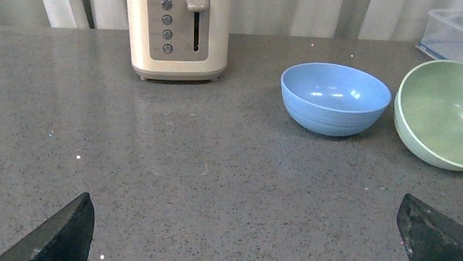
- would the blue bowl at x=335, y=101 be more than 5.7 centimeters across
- yes
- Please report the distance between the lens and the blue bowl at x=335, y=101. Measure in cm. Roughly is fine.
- 51 centimeters
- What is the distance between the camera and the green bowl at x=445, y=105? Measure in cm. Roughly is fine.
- 49 centimeters
